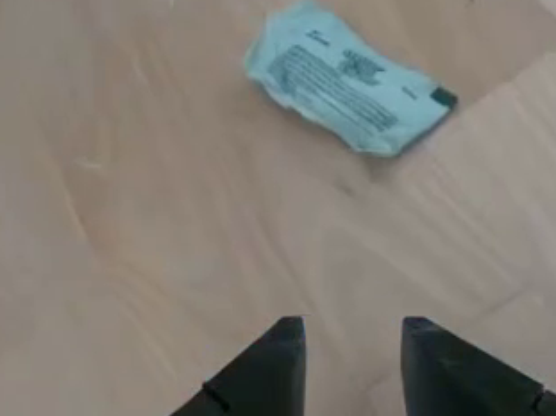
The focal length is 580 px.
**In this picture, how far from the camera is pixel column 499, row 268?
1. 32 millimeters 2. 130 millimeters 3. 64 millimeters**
2.

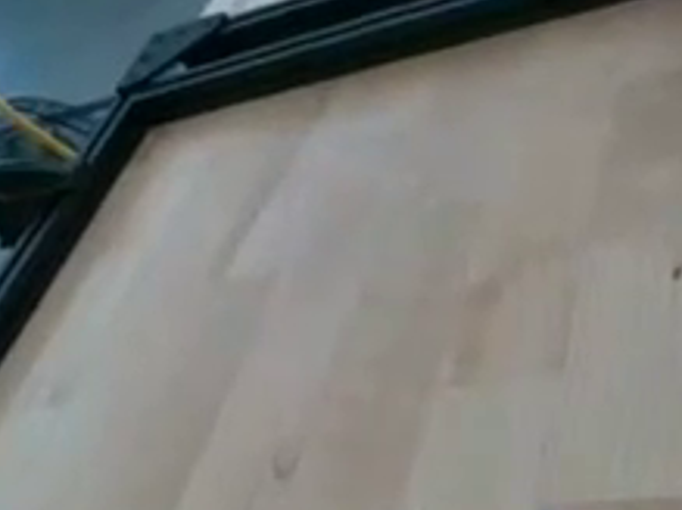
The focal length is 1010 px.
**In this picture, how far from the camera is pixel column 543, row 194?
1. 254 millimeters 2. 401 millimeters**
2.

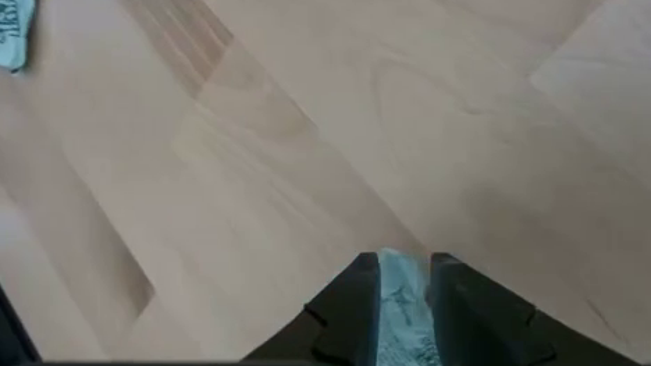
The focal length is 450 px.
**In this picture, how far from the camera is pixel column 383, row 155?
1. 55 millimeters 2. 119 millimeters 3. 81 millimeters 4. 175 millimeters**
2.

